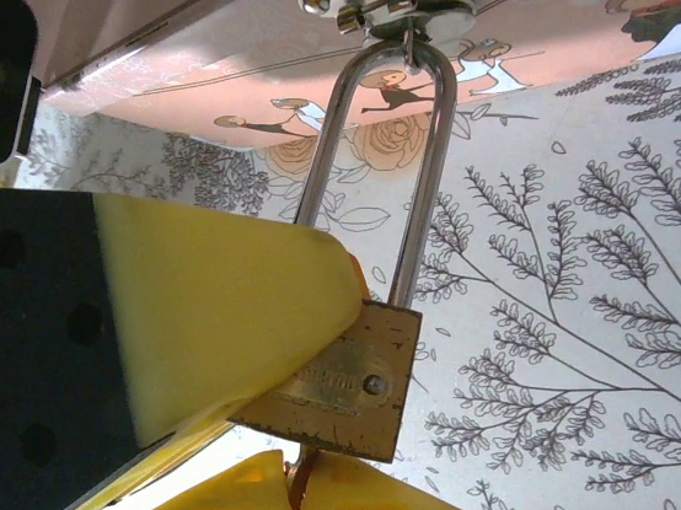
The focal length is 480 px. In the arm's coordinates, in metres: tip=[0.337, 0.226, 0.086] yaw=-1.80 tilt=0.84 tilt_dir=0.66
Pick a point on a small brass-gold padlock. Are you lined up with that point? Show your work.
Small brass-gold padlock: pixel (343, 391)
Spot straight below the gripper: (450, 416)
Offset right in the picture ≈ 0.017 m (as if seen from straight overhead; perspective puts the point's pixel left of the landing spot)
Offset up in the picture ≈ 0.018 m
Picture right, in the arm's axes = (cos(yaw), sin(yaw)) = (cos(-1.80), sin(-1.80)) = (-0.227, -0.974)
Picture up, in the arm's axes = (-sin(yaw), cos(yaw)) = (0.974, -0.227)
Move = offset right × picture right + offset up × picture up = 0.017 × (-0.227, -0.974) + 0.018 × (0.974, -0.227) = (0.014, -0.021) m
Target = tip + move = (0.337, 0.226) + (0.014, -0.021) = (0.351, 0.205) m
Distance to move = √(0.014² + (-0.021)²) = 0.025 m
Lined up (within 0.02 m)? 0.025 ≥ 0.02, so no
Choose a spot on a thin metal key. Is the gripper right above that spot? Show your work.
Thin metal key: pixel (303, 472)
Spot straight below the gripper: (450, 416)
Offset right in the picture ≈ 0.009 m (as if seen from straight overhead; perspective puts the point's pixel left of the landing spot)
Offset up in the picture ≈ 0.005 m (as if seen from straight overhead; perspective puts the point's pixel below the landing spot)
Picture right, in the arm's axes = (cos(yaw), sin(yaw)) = (cos(-1.80), sin(-1.80)) = (-0.227, -0.974)
Picture up, in the arm's axes = (-sin(yaw), cos(yaw)) = (0.974, -0.227)
Move = offset right × picture right + offset up × picture up = 0.009 × (-0.227, -0.974) + 0.005 × (0.974, -0.227) = (0.003, -0.010) m
Target = tip + move = (0.337, 0.226) + (0.003, -0.010) = (0.340, 0.216) m
Distance to move = √(0.003² + (-0.010)²) = 0.010 m
Lined up (within 0.02 m)? 0.010 < 0.02, so yes
